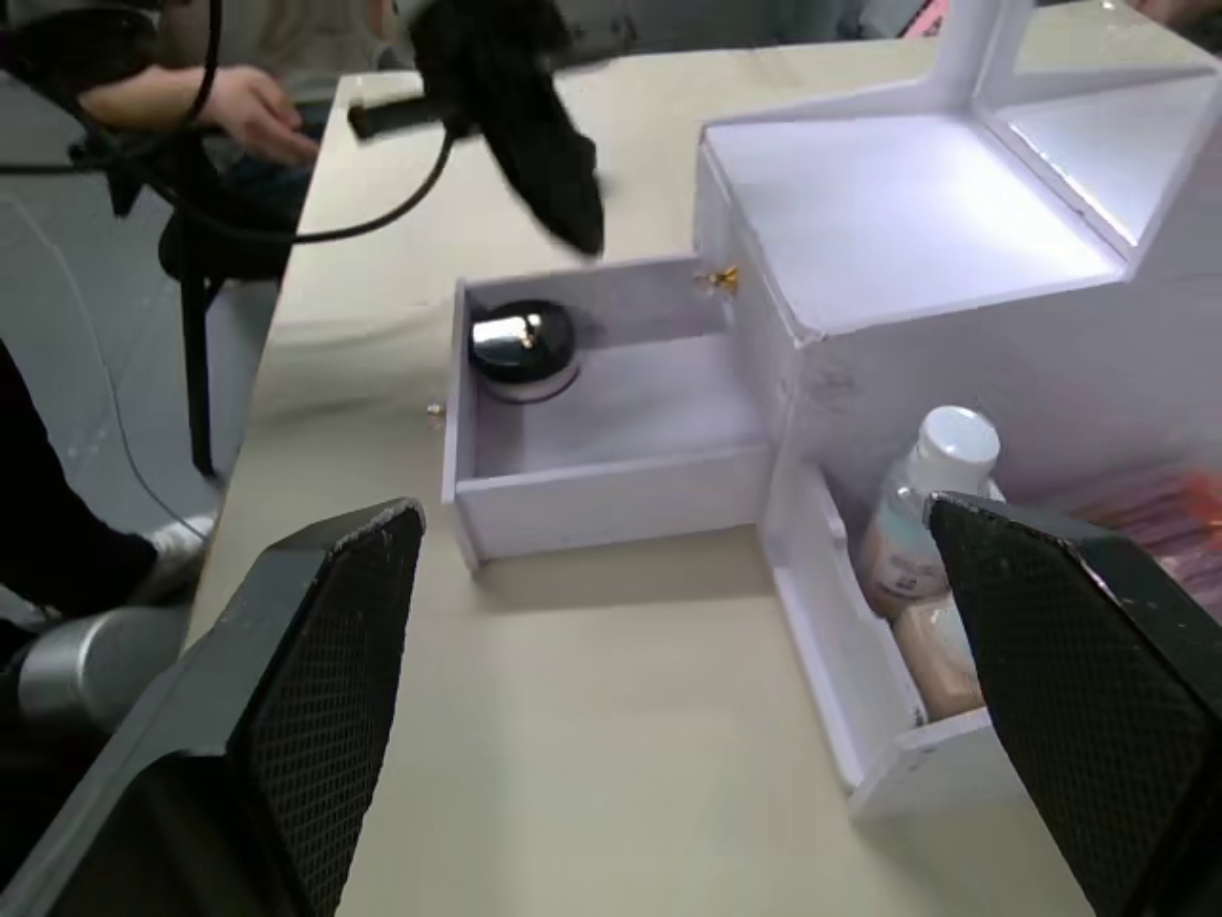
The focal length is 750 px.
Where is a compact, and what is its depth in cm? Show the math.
Location: (524, 342)
Endpoints: (470, 351), (575, 351)
Size in pixels = 575 - 470 = 105 px
Real size ≈ 5.1 cm
Distance = focal length · real size / size in pixels = 750 · 5.1 / 105 = 36.4 cm
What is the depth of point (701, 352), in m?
0.400
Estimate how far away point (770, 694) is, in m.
0.287
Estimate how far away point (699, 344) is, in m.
0.403
